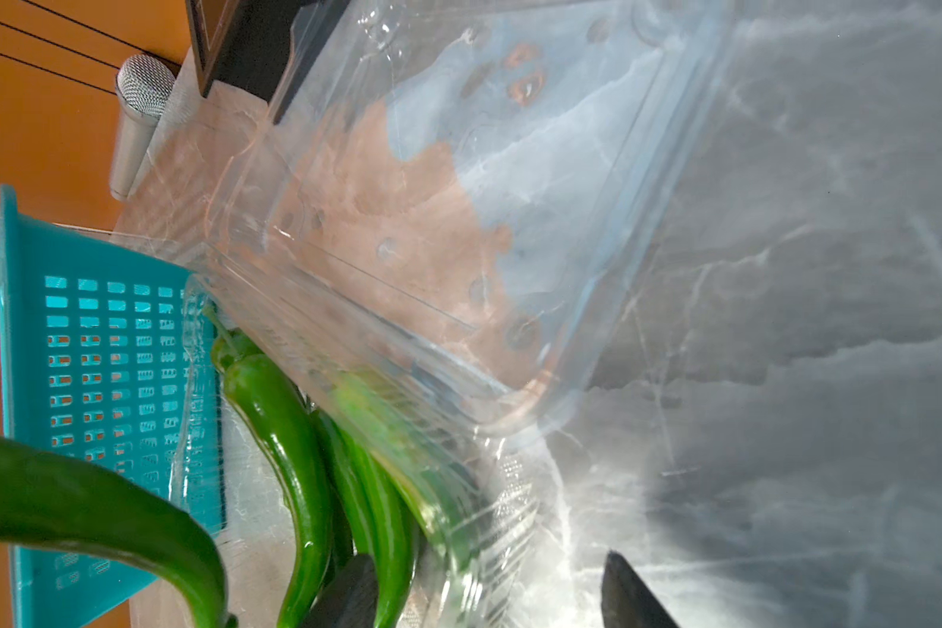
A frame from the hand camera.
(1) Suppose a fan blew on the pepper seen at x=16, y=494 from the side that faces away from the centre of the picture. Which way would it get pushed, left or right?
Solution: right
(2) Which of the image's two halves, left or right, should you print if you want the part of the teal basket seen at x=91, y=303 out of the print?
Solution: right
